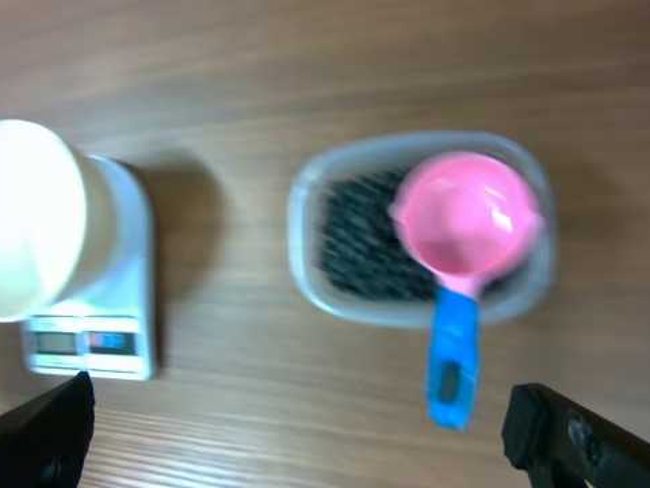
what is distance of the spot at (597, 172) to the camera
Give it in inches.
About 12.5 inches

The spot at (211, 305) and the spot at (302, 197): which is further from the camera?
The spot at (211, 305)

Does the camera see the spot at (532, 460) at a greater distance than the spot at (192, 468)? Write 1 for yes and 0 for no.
0

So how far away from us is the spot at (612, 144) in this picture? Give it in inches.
About 12.4 inches

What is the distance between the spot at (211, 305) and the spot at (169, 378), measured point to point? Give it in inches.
About 3.3 inches

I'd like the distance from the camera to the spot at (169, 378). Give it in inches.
About 16.3 inches

